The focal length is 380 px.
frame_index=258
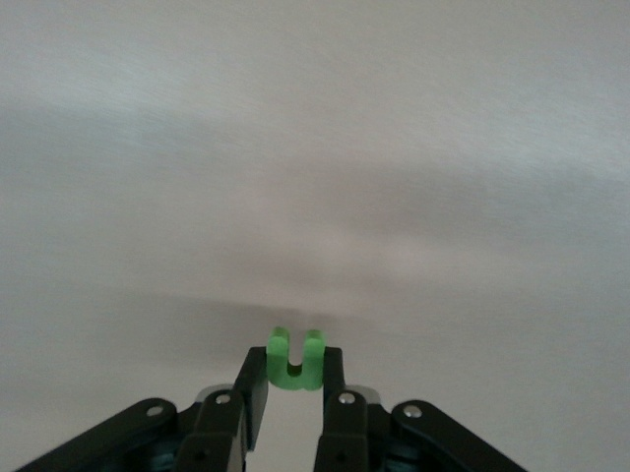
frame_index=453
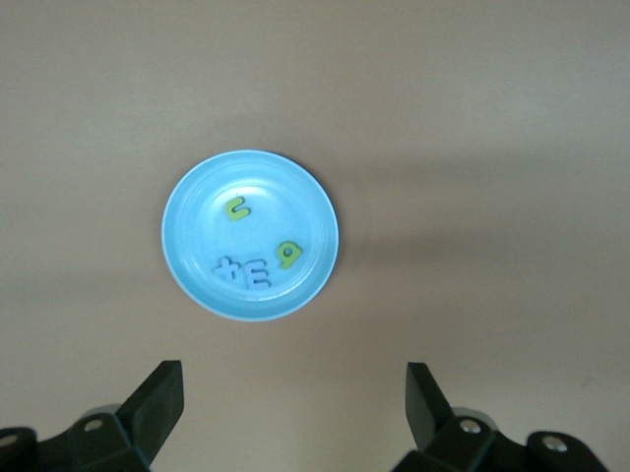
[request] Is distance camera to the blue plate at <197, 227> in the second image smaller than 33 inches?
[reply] Yes
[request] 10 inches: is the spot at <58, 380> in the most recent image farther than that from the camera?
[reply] Yes
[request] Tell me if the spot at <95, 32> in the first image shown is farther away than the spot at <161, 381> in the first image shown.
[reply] No
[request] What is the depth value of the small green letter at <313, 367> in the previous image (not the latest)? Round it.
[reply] 6 inches
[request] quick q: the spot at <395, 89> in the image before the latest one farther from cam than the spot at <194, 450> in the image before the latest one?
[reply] Yes
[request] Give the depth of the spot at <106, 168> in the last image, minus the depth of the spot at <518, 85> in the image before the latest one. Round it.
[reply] 11 inches
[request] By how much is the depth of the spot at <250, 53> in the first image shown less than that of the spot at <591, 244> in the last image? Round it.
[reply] 13 inches
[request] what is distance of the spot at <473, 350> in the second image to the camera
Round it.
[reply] 20 inches
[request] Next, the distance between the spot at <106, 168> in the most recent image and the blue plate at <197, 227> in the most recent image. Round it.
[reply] 5 inches
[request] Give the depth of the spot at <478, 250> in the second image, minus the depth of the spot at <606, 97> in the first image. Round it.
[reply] 12 inches
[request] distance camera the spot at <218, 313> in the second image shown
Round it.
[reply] 18 inches
